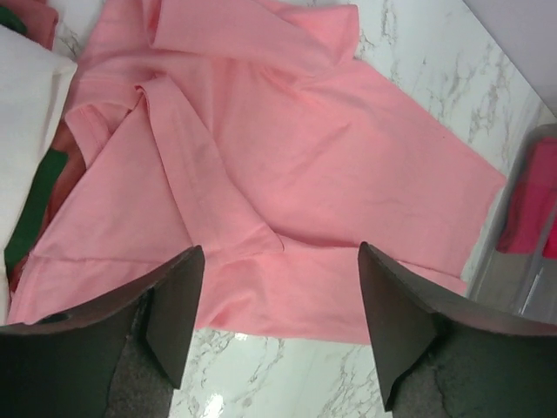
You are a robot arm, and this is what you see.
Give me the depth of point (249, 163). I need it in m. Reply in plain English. Point (249, 163) has a depth from the camera of 0.312 metres.
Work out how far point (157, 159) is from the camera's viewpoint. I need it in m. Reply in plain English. In camera coordinates, point (157, 159) has a depth of 0.269 metres.
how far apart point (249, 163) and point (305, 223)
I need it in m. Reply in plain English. Measured point to point, point (249, 163) and point (305, 223) are 0.094 metres apart.
